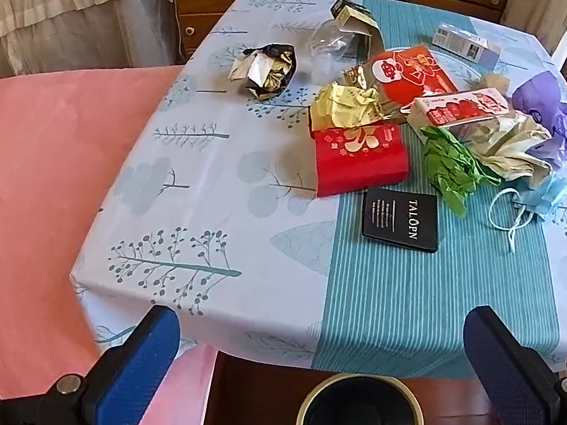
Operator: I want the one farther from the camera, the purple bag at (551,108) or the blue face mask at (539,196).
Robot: the purple bag
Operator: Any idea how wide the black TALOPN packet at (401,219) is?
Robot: 7.4 cm
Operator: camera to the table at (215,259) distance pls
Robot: 30.3 cm
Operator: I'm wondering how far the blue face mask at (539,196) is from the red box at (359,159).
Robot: 20.9 cm
